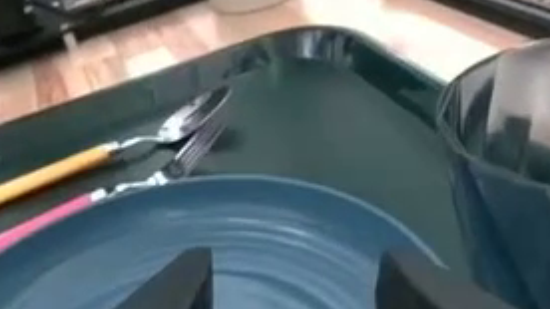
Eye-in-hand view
(1) How far from the camera would you say the point at 180,102 is? Use m. A rough figure will do. Number only.
Solution: 0.52
(2) From the camera's viewpoint, is the point at 385,232 closer in than the point at 196,36? Return a boolean.
Solution: True
(3) What's the camera depth reading for the point at 437,186? Use m. A rough figure will do. Number only.
Solution: 0.36
